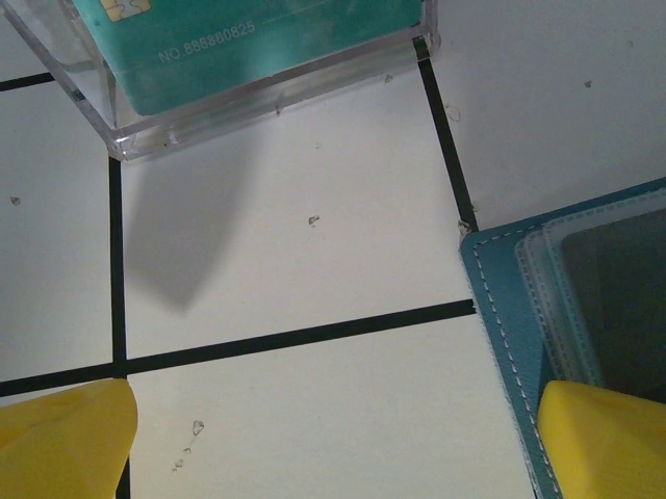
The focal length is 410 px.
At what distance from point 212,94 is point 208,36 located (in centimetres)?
1.5

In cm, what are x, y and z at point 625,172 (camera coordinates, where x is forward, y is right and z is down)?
(11.1, 8.0, -2.2)

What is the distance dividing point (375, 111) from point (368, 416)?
0.280 feet

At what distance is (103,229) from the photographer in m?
0.12

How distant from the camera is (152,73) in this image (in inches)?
4.40

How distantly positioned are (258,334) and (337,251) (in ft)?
0.10

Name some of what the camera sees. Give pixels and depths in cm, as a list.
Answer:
- teal card [261, 43]: 11.2 cm

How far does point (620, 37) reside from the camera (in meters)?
0.12

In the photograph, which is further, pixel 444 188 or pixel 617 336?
pixel 444 188

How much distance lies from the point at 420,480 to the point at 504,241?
0.202 ft

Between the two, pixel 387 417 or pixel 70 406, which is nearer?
pixel 70 406

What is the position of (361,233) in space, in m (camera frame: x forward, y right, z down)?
(0.113, 0.008, -0.005)

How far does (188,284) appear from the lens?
114 millimetres

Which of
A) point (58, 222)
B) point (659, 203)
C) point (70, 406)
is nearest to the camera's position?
point (70, 406)

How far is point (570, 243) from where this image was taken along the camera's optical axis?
0.325 ft

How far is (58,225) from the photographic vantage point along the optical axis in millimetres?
123

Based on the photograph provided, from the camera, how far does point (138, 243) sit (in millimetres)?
119

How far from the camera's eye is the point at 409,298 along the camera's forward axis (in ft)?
0.35
